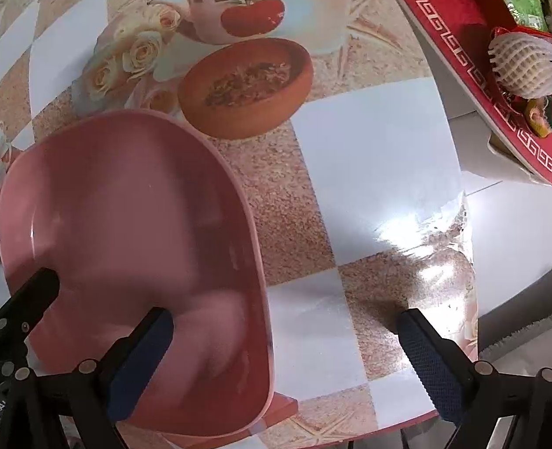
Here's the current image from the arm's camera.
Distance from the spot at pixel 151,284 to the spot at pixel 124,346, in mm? 52 mm or so.
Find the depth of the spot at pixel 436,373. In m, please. Looks like 0.068 m.
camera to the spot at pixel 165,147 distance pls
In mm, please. 115 mm.
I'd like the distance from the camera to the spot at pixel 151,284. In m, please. It's about 0.125 m away.
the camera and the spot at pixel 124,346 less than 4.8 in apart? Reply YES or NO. YES
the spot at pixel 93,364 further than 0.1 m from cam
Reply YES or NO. NO
